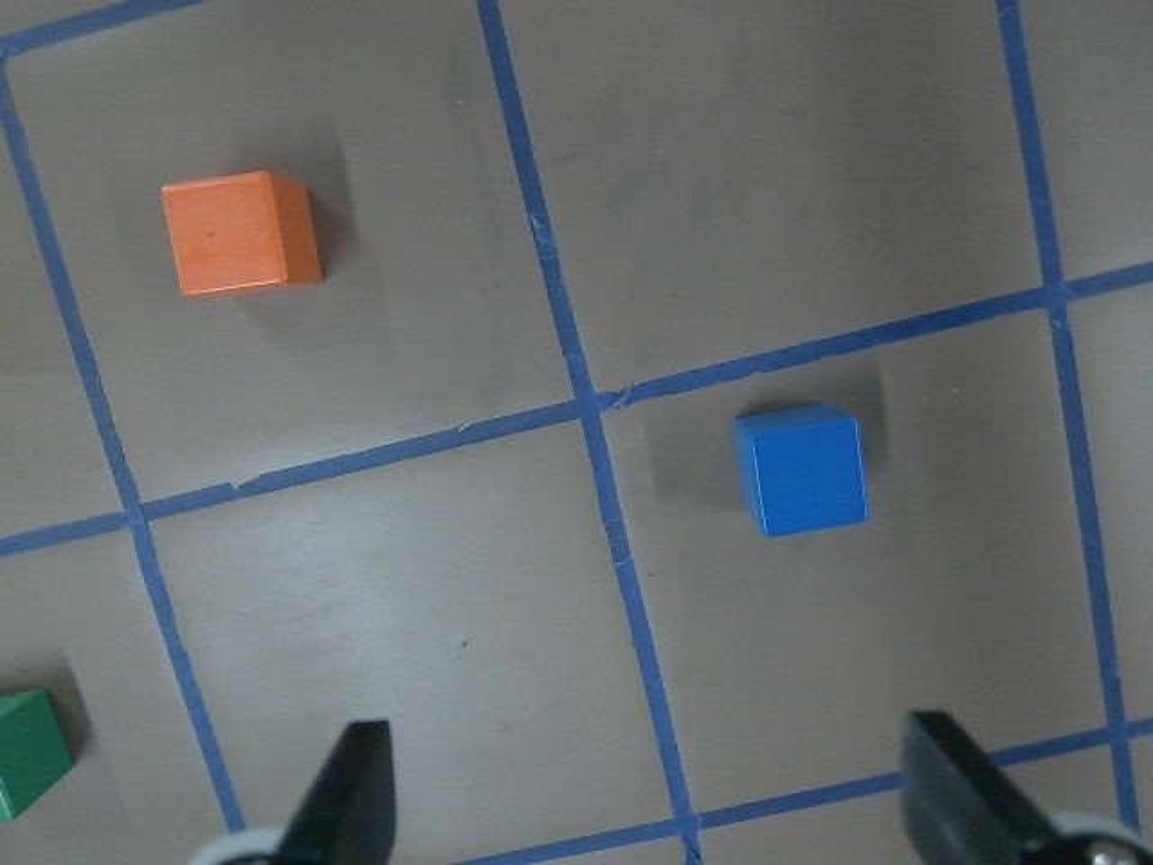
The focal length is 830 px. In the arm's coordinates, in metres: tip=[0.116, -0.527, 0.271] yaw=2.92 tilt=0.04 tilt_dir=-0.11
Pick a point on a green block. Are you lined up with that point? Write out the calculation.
Green block: at (33, 752)
Where the gripper would land: (625, 493)
Error right in the picture: about -0.316 m
Error up in the picture: about -0.134 m
Picture right, in the arm's axes = (cos(yaw), sin(yaw)) = (cos(2.92), sin(2.92)) = (-0.976, 0.220)
Picture up, in the arm's axes = (-sin(yaw), cos(yaw)) = (-0.220, -0.976)
Move = error right * picture right + error up * picture up = -0.316 * (-0.976, 0.220) + (-0.134) * (-0.220, -0.976) = (0.338, 0.061) m
Target = tip + move = (0.116, -0.527) + (0.338, 0.061) = (0.454, -0.466) m
Length of the move = sqrt(0.338^2 + 0.061^2) = 0.343 m
Lined up (within 0.02 m)? 0.343 >= 0.02, so no
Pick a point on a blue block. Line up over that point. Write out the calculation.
Blue block: at (798, 455)
Where the gripper would land: (625, 493)
Error right in the picture: about 0.078 m
Error up in the picture: about 0.026 m
Picture right, in the arm's axes = (cos(yaw), sin(yaw)) = (cos(2.92), sin(2.92)) = (-0.976, 0.220)
Picture up, in the arm's axes = (-sin(yaw), cos(yaw)) = (-0.220, -0.976)
Move = error right * picture right + error up * picture up = 0.078 * (-0.976, 0.220) + 0.026 * (-0.220, -0.976) = (-0.082, -0.008) m
Target = tip + move = (0.116, -0.527) + (-0.082, -0.008) = (0.034, -0.535) m
Length of the move = sqrt((-0.082)^2 + (-0.008)^2) = 0.082 m
Lined up already (within 0.02 m)? 0.082 >= 0.02, so no
